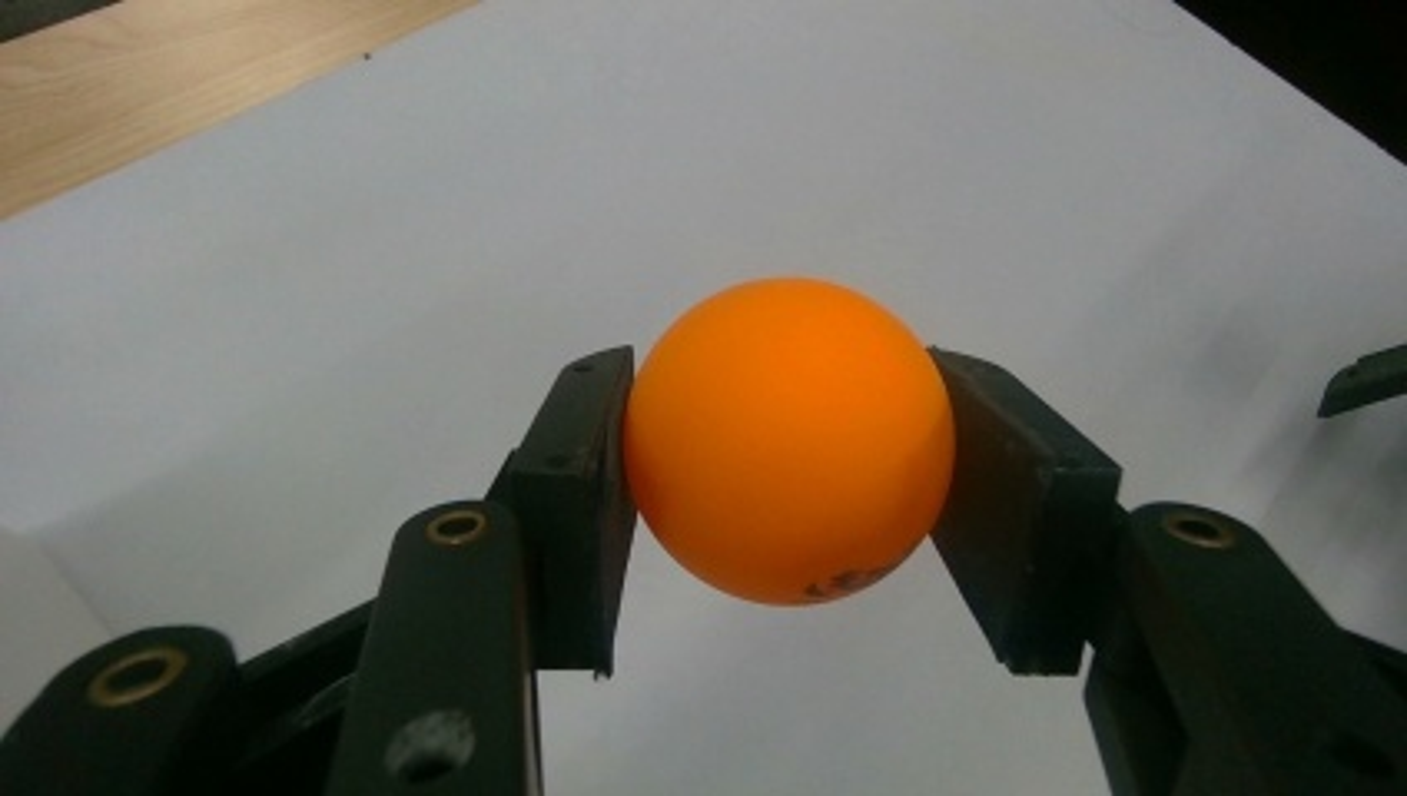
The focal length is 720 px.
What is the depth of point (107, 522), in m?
0.215
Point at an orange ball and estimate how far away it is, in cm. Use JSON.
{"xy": [788, 412], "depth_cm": 8.0}
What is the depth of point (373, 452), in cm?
23.6
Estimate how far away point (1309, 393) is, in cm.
31.9
